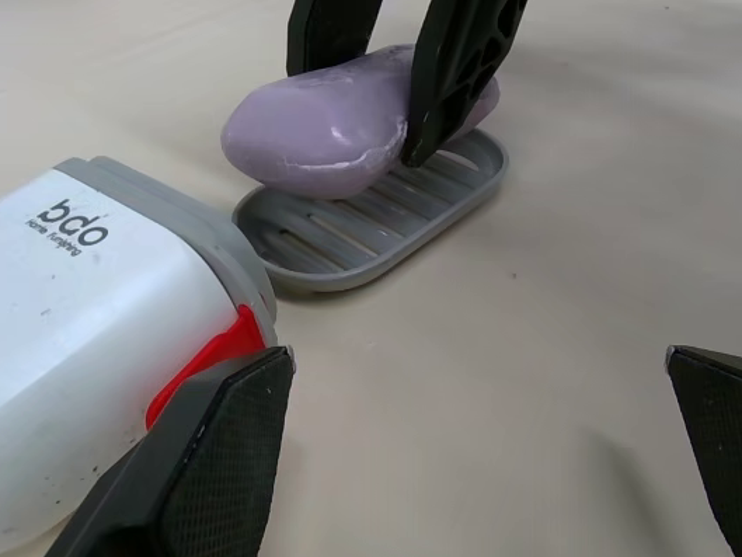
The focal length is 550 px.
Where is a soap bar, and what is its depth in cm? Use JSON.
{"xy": [316, 135], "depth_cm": 13.3}
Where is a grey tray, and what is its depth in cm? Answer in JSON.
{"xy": [338, 244], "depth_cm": 16.4}
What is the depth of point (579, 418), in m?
0.12
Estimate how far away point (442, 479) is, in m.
0.12
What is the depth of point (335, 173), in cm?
13.4
